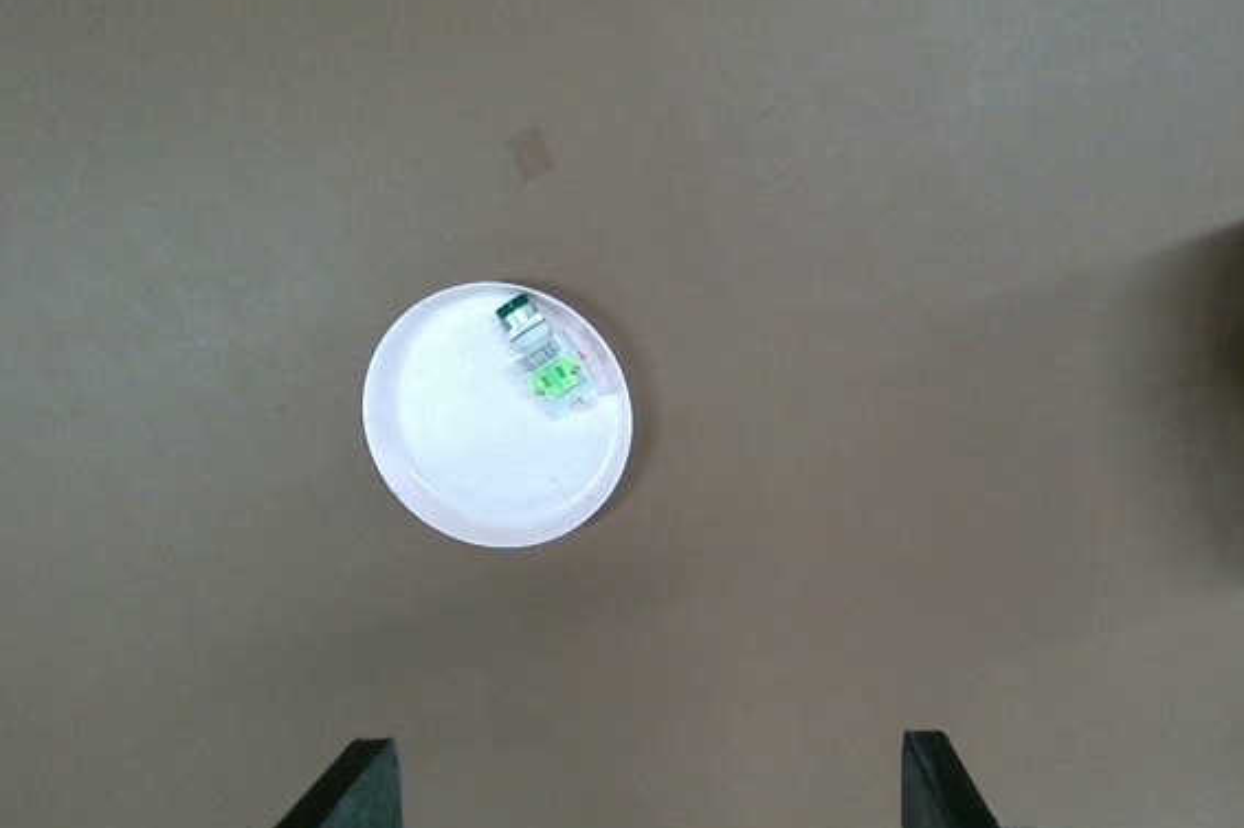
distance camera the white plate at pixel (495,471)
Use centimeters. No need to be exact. The white plate at pixel (495,471) sits about 61cm away.
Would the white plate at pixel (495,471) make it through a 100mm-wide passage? No.
